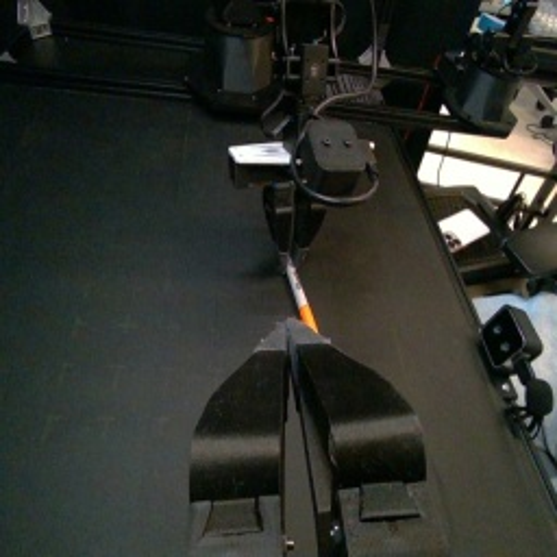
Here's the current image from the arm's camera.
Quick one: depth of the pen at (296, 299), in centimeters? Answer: 42 cm
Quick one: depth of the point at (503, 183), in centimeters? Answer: 176 cm
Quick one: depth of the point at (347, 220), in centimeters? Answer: 53 cm
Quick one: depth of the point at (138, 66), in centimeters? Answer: 71 cm
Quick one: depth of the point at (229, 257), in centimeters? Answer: 46 cm
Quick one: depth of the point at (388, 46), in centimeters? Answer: 82 cm
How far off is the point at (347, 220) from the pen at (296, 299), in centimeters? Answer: 16 cm
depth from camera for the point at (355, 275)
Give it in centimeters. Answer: 47 cm
